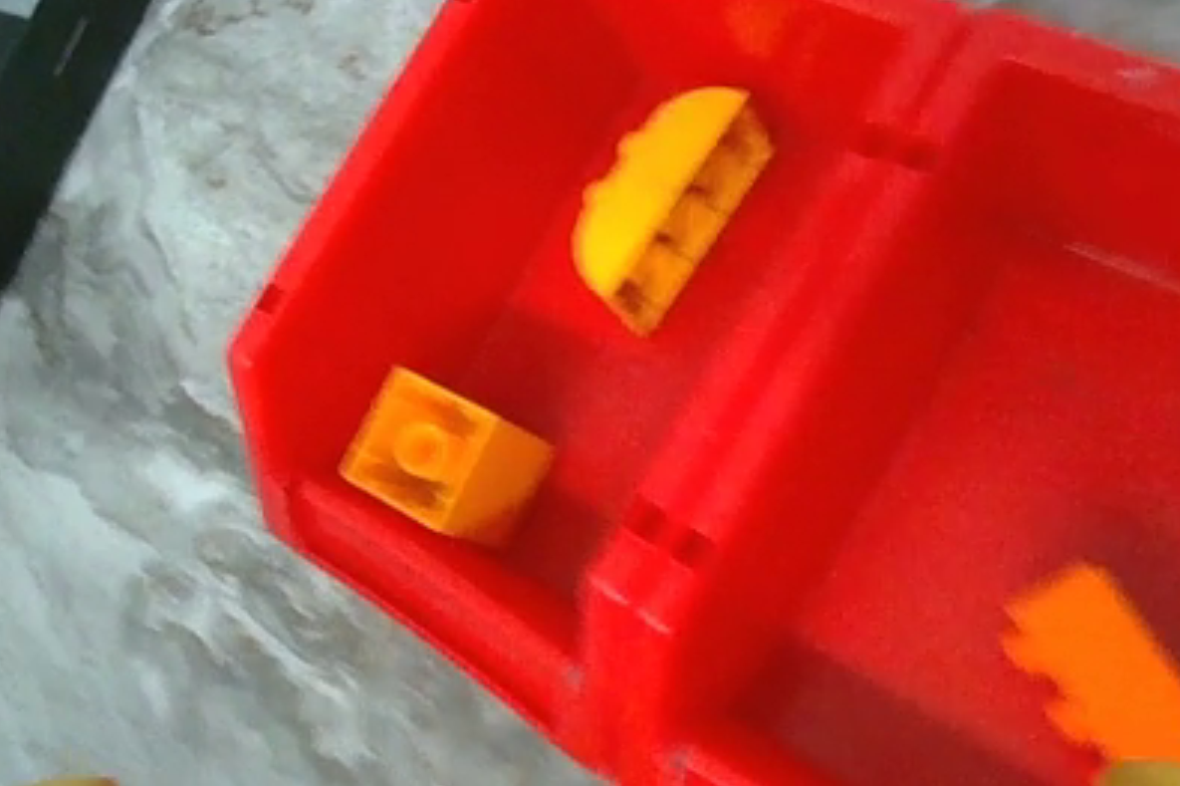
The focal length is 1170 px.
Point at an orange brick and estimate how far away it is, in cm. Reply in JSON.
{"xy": [1106, 670], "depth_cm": 23.0}
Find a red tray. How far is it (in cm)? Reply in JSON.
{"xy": [425, 569], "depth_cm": 28.0}
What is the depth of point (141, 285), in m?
0.405
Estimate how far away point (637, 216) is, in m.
0.298
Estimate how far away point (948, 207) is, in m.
0.240
